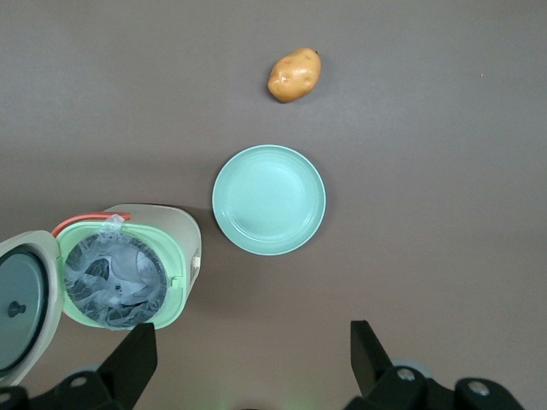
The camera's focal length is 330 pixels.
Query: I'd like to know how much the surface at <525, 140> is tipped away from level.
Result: about 0°
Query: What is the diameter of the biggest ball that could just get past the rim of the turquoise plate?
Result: about 7 inches
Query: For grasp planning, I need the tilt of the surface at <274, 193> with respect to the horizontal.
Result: about 1°
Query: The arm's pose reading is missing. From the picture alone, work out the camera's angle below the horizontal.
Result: about 77°
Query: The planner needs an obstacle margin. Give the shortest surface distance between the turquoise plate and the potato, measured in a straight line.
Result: about 3 inches
